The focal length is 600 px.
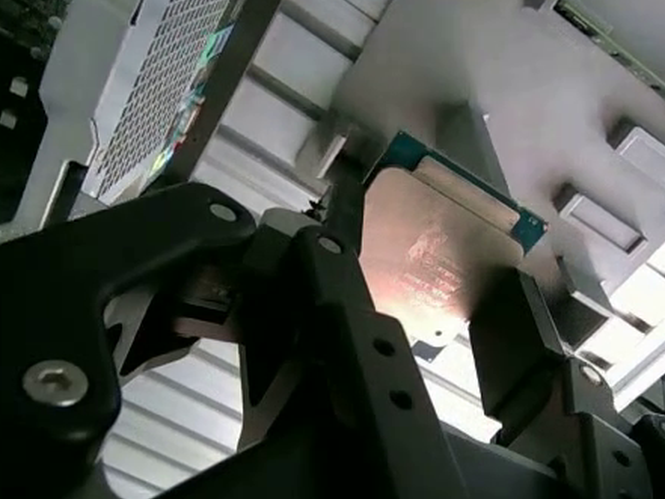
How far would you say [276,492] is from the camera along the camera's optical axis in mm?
66

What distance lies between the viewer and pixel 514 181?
0.351 metres

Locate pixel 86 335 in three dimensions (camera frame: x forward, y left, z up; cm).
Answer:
(7.3, 2.9, -1.0)

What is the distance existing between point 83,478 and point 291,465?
23mm

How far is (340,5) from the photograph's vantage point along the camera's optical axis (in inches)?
12.78

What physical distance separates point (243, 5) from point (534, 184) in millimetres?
188

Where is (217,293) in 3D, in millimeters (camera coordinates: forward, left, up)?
(107, 20, -8)

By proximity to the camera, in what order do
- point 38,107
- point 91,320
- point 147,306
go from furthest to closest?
point 38,107, point 147,306, point 91,320

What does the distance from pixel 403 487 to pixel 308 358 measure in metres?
0.030

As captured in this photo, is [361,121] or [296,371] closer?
[296,371]

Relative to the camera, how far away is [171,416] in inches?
18.87

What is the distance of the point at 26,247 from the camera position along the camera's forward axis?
8.2cm

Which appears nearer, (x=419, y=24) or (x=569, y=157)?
(x=419, y=24)

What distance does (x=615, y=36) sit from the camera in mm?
308

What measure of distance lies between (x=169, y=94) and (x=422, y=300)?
0.558ft

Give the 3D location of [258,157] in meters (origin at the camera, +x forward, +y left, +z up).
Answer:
(0.370, 0.044, 0.055)

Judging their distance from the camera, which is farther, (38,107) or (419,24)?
(38,107)

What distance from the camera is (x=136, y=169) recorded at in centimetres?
28.8

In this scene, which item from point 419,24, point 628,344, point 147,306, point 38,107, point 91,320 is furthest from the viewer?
point 628,344

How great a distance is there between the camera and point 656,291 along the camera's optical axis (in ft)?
1.251

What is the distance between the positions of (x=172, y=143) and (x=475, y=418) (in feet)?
0.962

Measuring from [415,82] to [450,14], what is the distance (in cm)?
3.9

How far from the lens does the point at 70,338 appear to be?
7.2 centimetres
